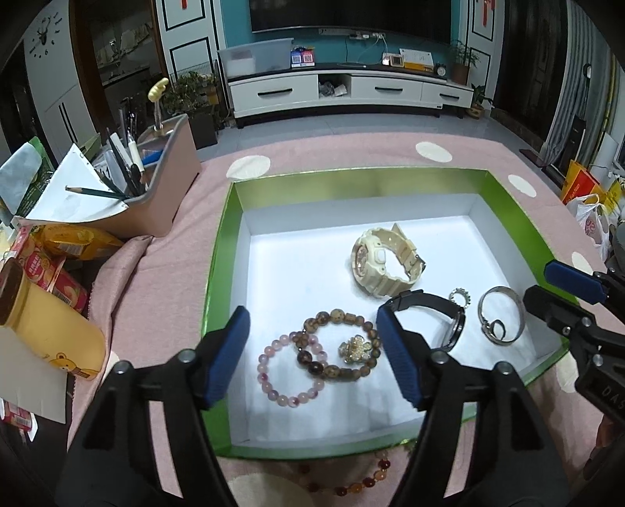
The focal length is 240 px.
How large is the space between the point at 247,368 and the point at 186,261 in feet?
0.46

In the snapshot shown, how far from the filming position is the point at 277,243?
0.25 meters

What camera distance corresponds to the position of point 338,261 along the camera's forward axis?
0.754 ft

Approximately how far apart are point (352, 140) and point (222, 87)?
5.216ft

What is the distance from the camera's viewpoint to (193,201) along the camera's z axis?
0.31 m

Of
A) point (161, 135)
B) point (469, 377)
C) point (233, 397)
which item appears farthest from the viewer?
point (161, 135)

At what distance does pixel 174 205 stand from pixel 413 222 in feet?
1.01

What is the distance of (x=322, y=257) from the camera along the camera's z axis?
0.767 feet

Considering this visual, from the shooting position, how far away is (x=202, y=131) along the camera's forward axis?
133.1 centimetres

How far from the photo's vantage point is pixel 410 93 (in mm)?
1478

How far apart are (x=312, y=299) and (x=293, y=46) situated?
6.300 feet

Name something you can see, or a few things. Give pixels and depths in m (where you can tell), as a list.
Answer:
- black watch (441,316): 0.185 m
- yellow jar (43,324)
- cream watch (385,261)
- small ring (460,297)
- amber bead bracelet (352,482)
- pink bead bracelet (291,371)

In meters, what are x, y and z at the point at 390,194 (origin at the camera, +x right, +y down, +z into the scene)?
(0.078, -0.054, 0.228)

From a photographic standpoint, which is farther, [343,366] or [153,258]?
[153,258]

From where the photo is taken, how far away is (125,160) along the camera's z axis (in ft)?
0.74

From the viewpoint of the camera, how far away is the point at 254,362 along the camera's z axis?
6.63 inches

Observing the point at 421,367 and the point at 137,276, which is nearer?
the point at 421,367

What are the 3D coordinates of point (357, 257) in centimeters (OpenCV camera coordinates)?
(3.9, 0.9, 20.7)
